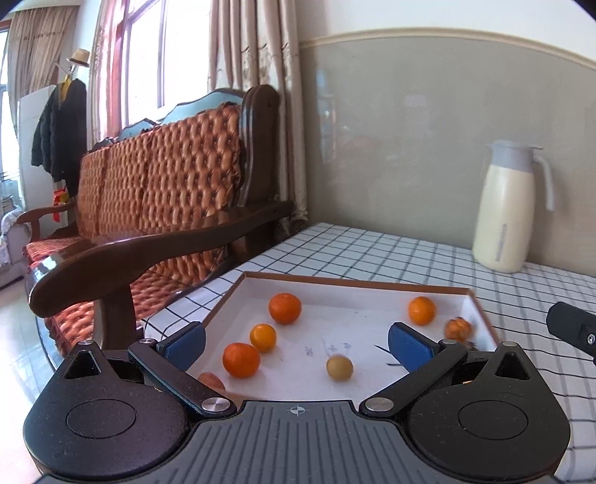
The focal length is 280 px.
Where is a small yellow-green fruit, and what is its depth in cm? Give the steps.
Location: (339, 368)
Edge pixels: (330, 377), (349, 358)
Size in the image = √((349 - 330)² + (377 - 358)²) = 27 px
True size ≈ 2.7 cm
Distance from the camera = focal length × true size / size in the image = 280 × 2.7 / 27 = 28.0 cm
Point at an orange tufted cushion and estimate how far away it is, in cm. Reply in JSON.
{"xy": [160, 194], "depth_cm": 85.8}
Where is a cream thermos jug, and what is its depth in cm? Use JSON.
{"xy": [508, 207], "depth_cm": 43.4}
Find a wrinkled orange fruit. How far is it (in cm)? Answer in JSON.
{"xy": [457, 330], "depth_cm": 29.4}
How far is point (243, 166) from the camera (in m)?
0.696
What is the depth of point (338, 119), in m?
0.708
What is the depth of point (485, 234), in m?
0.492
